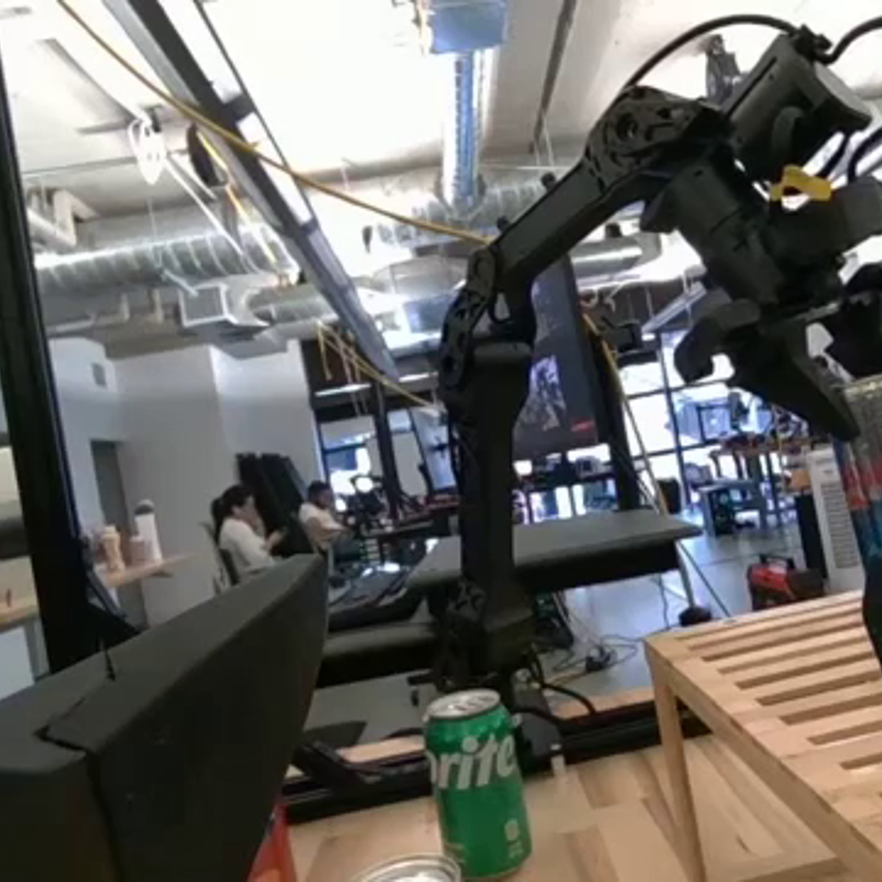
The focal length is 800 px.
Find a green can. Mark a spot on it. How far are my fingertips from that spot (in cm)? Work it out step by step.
Where the fingertips would meet: pixel (608, 585), depth ~ 10.9 cm
Green can: pixel (469, 726), depth ~ 56.4 cm
Forward = object depth - fingertip depth = 56.4 - 10.9 = 45.5 cm
Right of the fingertips ~ -5.5 cm
Down from the fingertips ~ 17.7 cm
Straight-line distance = sqrt(forward**2 + right**2 + down**2) = sqrt(45.5**2 + (-5.5)**2 + 17.7**2) = 49.1 cm
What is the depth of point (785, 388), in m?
0.471
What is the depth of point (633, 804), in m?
0.648
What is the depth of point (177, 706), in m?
0.070
